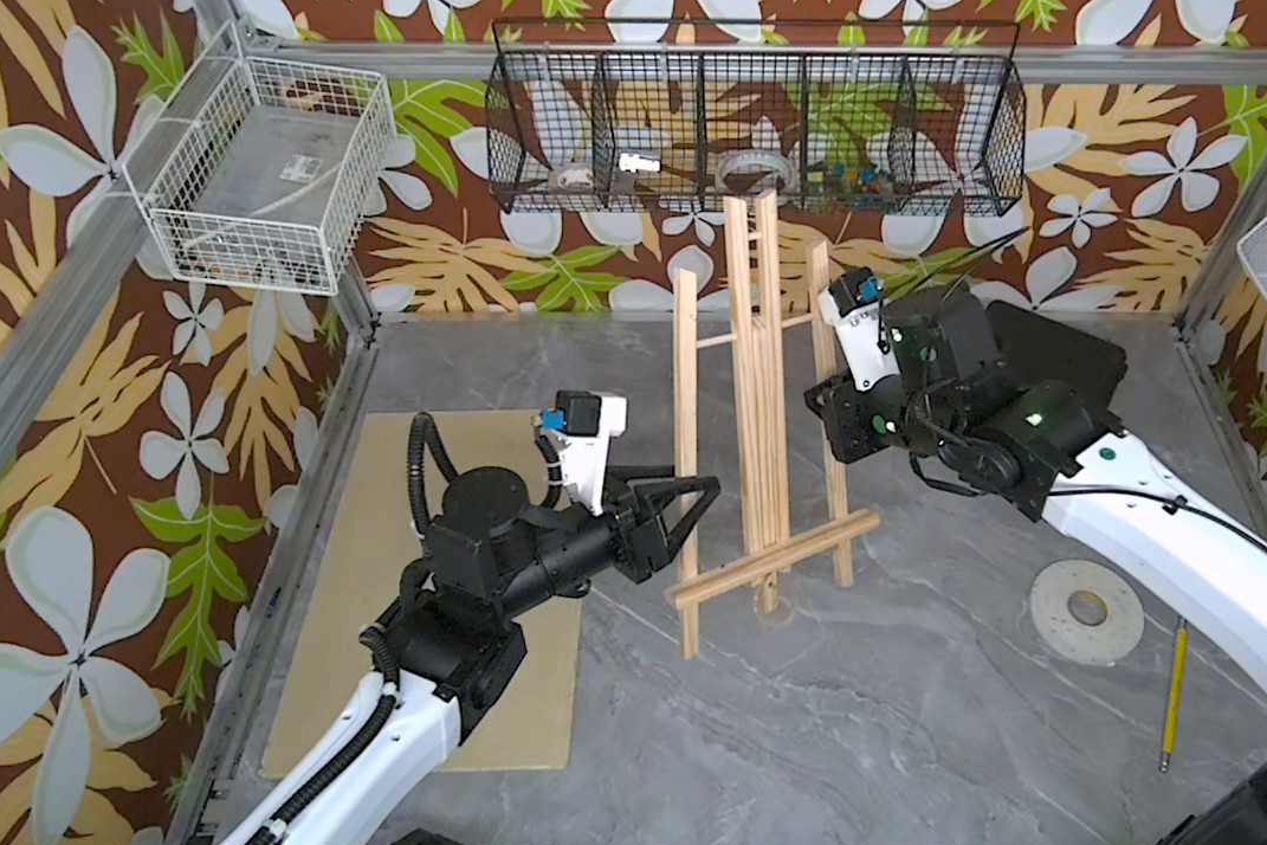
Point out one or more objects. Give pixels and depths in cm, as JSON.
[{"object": "black wire basket", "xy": [603, 115], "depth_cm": 98.3}, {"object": "white tape roll in basket", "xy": [755, 168], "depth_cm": 100.0}]
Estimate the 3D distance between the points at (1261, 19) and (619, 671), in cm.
97.8
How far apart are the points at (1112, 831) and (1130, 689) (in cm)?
14.6
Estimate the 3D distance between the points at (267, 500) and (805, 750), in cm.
69.0
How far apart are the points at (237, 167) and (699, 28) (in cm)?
49.6
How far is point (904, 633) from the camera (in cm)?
94.3
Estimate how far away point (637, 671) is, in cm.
91.0
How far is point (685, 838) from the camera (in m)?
0.81
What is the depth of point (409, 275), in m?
1.22
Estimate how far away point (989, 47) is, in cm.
94.5
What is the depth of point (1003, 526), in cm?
102.1
